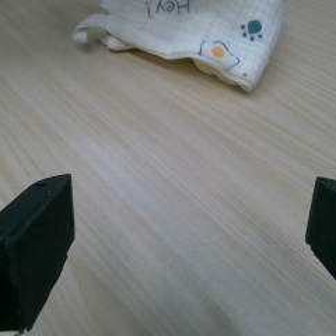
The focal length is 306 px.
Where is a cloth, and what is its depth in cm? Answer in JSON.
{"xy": [193, 33], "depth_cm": 22.4}
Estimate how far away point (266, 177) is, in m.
0.179
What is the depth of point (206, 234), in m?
0.152
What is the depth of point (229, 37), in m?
0.224
